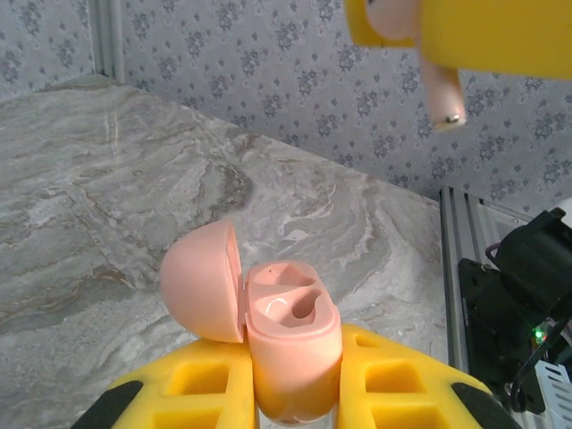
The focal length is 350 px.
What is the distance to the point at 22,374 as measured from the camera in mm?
264

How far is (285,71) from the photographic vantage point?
630mm

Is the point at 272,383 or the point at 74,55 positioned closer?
the point at 272,383

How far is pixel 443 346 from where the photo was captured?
0.380 meters

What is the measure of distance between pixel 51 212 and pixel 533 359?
522mm

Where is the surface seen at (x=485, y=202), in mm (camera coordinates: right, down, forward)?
(370, -22, 639)

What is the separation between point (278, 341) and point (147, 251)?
348 mm

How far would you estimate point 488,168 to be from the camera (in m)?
0.608

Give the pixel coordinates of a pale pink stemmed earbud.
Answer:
(440, 89)

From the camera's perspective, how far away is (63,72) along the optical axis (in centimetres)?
64.3

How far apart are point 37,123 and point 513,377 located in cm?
68.3

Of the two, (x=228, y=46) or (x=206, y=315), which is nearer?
(x=206, y=315)

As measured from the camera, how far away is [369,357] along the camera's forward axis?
0.235 feet

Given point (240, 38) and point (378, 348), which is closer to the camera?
point (378, 348)

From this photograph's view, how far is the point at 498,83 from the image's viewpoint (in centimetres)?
53.4

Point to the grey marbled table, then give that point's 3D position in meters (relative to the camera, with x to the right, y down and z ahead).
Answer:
(108, 206), at (-0.210, -0.010, 0.417)

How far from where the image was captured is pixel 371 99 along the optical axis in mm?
607

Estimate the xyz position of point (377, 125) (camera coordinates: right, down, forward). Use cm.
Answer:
(16.7, -16.0, 62.7)

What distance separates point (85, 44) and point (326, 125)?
49.2 cm
